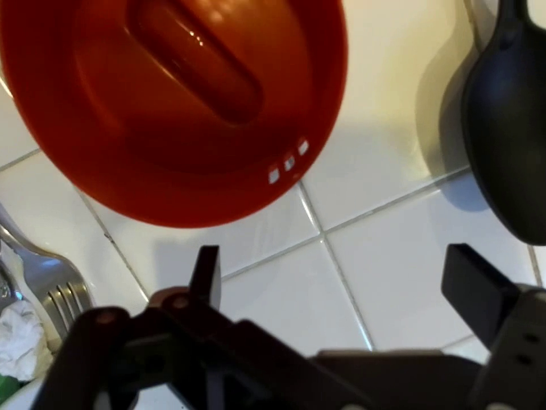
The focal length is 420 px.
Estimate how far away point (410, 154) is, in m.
0.230
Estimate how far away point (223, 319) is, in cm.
10.6
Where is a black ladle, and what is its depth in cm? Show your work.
Location: (538, 136)
Endpoints: (535, 24), (535, 245)
Size in the image = 245 − 24 = 221 px
Actual size ≈ 10.7 cm
Depth = focal length × actual size / size in the image = 420 × 10.7 / 221 = 20.3 cm
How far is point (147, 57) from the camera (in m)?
0.206
